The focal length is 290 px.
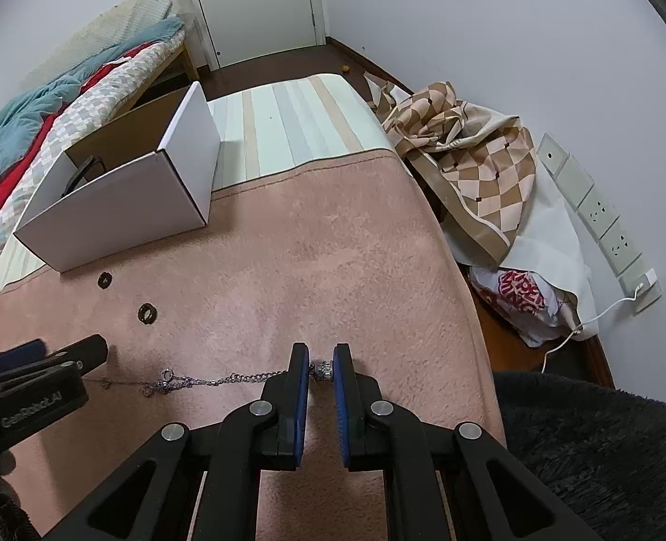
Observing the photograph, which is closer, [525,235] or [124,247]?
[124,247]

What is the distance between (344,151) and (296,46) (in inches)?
91.06

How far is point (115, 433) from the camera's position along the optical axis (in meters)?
0.114

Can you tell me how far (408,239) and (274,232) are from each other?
0.085 metres

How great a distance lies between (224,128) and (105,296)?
0.207m

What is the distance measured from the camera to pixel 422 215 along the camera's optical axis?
18.3 cm

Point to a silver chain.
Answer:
[211,380]

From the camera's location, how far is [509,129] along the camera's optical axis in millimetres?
500

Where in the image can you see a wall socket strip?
(602, 223)

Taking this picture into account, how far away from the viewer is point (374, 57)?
48.68 inches

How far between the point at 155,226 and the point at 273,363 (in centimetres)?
13.2

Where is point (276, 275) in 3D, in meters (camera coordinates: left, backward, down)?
(0.033, -0.165, 0.003)

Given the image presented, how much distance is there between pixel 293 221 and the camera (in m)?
0.186

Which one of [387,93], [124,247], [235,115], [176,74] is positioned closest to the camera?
[124,247]

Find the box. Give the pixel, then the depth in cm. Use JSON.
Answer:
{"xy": [122, 223], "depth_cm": 16.4}

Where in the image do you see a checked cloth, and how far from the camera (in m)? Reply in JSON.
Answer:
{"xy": [476, 168], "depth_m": 0.562}

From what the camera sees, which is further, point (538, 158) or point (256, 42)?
point (256, 42)

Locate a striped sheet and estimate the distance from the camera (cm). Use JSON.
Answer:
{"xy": [285, 121], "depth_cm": 25.5}

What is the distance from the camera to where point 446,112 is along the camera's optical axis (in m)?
0.556

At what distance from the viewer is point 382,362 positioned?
0.135 meters

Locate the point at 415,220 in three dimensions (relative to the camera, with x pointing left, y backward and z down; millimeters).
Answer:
(-54, -180, -33)

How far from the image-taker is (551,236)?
473mm

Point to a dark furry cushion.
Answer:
(602, 451)
